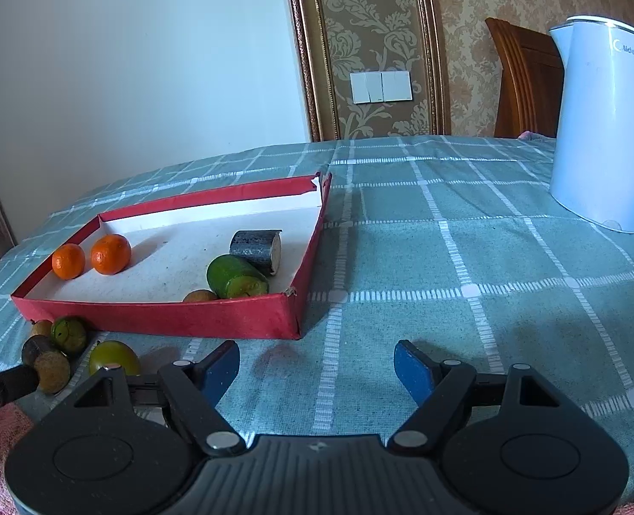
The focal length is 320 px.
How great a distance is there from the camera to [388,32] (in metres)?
0.706

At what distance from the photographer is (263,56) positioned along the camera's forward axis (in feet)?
2.527

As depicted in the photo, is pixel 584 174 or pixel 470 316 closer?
pixel 470 316

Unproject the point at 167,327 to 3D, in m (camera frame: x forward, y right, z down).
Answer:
(0.186, -0.097, 0.044)

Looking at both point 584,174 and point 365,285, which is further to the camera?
point 584,174

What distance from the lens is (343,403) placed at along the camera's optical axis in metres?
0.144

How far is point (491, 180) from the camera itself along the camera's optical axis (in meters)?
0.359

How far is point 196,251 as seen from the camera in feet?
0.961

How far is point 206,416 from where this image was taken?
2.46 inches

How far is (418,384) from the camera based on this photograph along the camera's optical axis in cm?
10.4

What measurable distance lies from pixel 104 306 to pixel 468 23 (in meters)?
1.158

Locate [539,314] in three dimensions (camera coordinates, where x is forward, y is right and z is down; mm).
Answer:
(167, 143, 35)

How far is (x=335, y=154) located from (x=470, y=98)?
0.689 m

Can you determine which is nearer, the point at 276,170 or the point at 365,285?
the point at 365,285

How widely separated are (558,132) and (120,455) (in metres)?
0.446

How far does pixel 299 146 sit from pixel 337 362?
52.7cm

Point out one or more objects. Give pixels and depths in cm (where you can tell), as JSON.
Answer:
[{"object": "small brown fruit", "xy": [199, 296]}, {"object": "white electric kettle", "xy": [604, 122]}, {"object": "red tray", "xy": [158, 316], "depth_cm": 18.0}, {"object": "dark cut cylinder", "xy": [257, 250], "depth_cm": 21.7}]

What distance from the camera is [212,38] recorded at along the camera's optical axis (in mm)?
718
